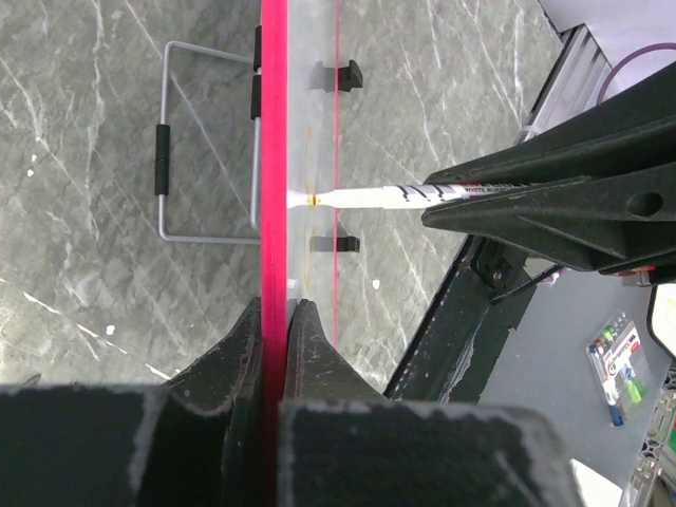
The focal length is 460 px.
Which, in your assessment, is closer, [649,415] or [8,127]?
[8,127]

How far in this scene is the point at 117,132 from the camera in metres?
0.322

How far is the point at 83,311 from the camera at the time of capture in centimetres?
31.1

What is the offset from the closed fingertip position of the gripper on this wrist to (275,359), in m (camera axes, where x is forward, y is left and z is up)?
(-0.052, -0.004, -0.004)

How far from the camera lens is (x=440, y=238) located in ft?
1.647

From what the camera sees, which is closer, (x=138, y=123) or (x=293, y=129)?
(x=293, y=129)

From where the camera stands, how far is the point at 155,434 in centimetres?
3.3

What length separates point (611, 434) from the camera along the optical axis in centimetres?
69.2

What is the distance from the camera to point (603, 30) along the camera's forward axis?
642 millimetres

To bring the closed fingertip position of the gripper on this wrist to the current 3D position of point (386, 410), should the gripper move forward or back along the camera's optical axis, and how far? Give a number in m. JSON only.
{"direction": "back", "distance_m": 0.115}

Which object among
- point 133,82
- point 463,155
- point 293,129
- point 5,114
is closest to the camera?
point 293,129

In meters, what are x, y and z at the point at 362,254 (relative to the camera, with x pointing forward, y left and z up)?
(0.445, -0.023, -0.001)

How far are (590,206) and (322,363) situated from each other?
12.3 centimetres

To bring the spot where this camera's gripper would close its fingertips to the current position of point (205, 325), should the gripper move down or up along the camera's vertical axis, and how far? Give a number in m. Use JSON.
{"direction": "down", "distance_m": 0.040}

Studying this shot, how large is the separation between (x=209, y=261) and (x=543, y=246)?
9.74 inches

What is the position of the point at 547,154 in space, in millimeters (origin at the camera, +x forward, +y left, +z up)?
(177, -79, 37)

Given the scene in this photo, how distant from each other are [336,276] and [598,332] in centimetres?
45.0

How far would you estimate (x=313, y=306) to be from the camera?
0.429ft

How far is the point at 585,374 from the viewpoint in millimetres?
652

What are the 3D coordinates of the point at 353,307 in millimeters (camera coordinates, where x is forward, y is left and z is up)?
(439, -14, -52)

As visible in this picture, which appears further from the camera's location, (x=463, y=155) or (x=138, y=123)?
(x=463, y=155)

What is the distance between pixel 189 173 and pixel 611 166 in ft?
0.920

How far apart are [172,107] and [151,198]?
7.3 centimetres

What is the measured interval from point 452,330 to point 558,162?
35.4cm

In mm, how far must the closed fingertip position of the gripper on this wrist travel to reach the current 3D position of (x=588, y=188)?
115

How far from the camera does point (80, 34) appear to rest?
0.307m

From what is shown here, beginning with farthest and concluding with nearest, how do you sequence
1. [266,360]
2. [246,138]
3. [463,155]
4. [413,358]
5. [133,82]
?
[463,155]
[413,358]
[246,138]
[133,82]
[266,360]
